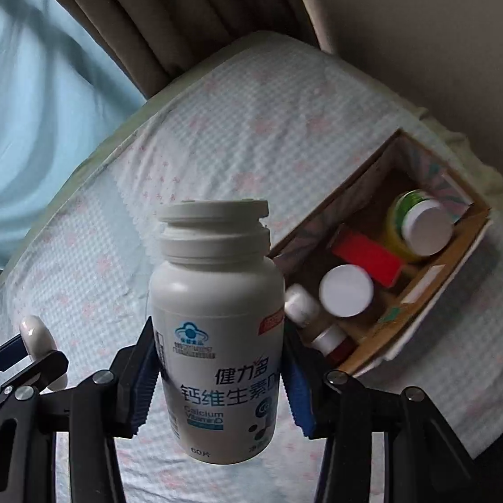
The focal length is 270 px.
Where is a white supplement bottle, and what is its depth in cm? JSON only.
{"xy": [217, 334], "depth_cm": 7.3}
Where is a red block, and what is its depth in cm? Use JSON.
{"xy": [369, 258], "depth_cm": 32.0}
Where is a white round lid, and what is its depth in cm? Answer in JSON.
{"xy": [347, 290], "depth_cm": 32.2}
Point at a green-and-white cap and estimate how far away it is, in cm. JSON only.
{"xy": [418, 223], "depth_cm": 25.6}
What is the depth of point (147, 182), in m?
0.573
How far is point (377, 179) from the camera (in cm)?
33.8
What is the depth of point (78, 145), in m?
0.870
